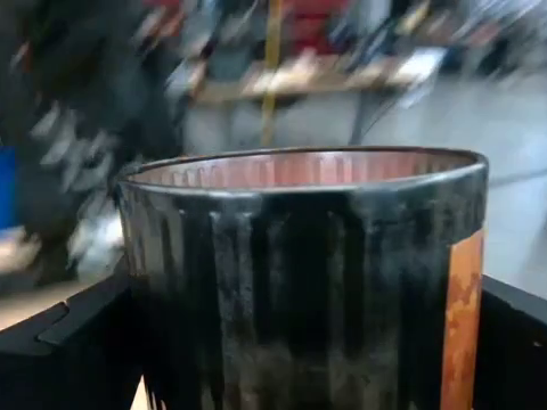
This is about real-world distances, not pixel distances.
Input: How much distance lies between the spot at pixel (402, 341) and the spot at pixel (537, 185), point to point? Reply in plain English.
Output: The actual distance between the spot at pixel (402, 341) and the spot at pixel (537, 185) is close to 354.6cm.
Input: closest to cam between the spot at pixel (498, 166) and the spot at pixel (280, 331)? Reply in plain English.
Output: Between the spot at pixel (498, 166) and the spot at pixel (280, 331), the one that comes first in depth is the spot at pixel (280, 331).
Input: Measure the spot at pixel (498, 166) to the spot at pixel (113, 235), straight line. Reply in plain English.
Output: Taking depth into account, the spot at pixel (498, 166) and the spot at pixel (113, 235) are 349.3cm apart.
